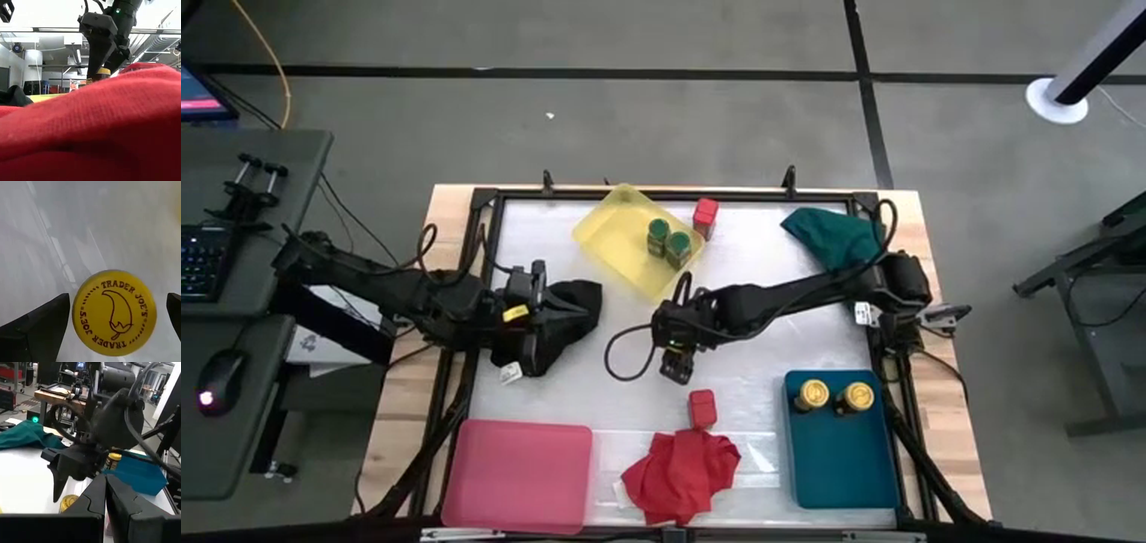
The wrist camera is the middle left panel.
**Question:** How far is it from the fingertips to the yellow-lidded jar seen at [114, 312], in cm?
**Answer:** 2.7

